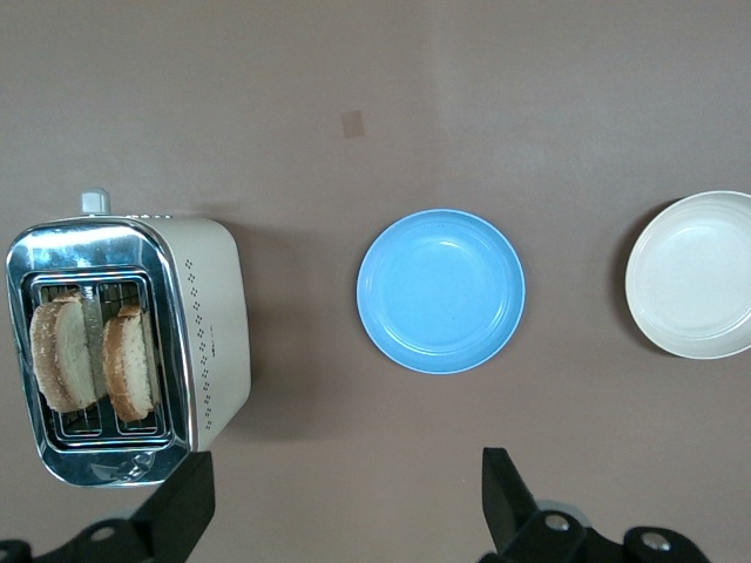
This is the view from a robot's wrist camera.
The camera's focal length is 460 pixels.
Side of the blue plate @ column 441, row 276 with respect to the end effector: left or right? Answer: right
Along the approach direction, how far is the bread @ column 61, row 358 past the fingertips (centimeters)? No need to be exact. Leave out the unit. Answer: 20
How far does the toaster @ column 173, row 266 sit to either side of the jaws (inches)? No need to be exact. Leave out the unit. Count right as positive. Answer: -7
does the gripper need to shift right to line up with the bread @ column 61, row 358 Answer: no
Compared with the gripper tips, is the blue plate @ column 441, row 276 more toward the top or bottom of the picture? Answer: top
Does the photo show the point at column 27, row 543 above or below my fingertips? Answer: below
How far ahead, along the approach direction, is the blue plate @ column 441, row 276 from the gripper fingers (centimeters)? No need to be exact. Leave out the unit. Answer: 39
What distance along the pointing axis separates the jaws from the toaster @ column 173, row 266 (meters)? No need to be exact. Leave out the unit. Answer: 0.24
